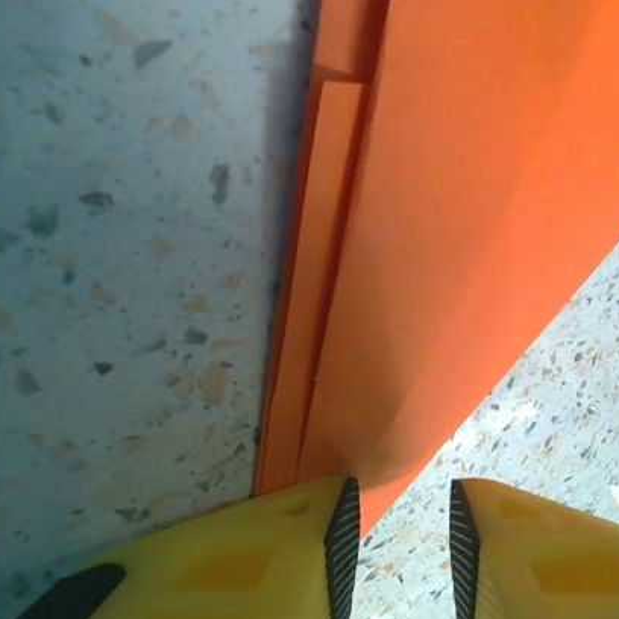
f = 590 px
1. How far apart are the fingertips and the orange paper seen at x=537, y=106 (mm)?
64 mm
